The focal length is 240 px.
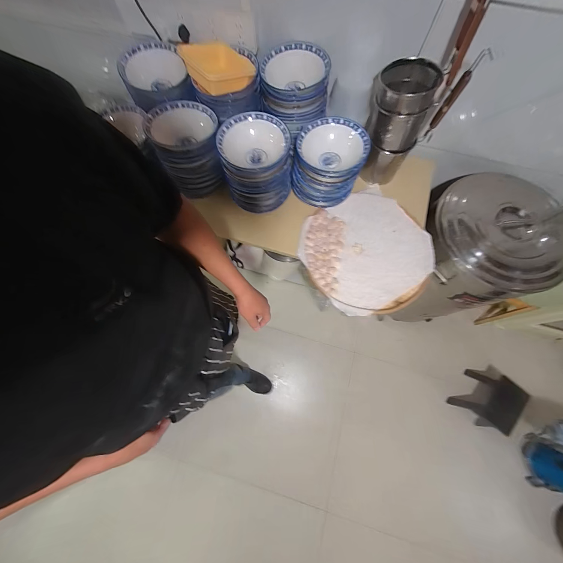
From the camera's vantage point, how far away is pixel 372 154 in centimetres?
75.8

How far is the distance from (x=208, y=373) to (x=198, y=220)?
0.304 m

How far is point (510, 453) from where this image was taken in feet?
3.960

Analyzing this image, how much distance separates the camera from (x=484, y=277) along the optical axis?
0.748m

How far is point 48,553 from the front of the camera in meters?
1.342

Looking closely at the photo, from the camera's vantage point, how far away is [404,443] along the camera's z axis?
1327mm

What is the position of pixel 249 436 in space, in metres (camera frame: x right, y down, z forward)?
(-0.182, 0.888, 1.379)

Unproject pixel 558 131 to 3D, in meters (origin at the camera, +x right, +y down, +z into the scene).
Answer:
(0.858, -0.466, 0.744)

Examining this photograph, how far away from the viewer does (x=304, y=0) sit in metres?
0.603

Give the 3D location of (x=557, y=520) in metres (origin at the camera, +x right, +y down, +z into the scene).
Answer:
(1.234, 1.065, 1.072)

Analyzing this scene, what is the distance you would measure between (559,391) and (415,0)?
188.0 cm

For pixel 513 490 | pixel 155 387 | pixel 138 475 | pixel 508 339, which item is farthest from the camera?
pixel 138 475

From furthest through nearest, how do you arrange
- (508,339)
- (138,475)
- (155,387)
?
1. (138,475)
2. (508,339)
3. (155,387)

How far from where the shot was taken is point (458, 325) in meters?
1.401

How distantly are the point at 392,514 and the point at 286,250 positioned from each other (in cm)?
141.4

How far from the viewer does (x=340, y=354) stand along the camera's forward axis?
1383 mm

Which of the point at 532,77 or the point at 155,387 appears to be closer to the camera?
the point at 155,387

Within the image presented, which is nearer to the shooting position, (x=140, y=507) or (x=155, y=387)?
(x=155, y=387)

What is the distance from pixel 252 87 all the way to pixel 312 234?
43.1cm

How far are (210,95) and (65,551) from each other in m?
2.392

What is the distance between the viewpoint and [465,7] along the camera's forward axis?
53.5 cm

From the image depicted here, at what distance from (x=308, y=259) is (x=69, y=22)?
1.056 metres

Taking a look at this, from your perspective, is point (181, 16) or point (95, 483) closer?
point (181, 16)
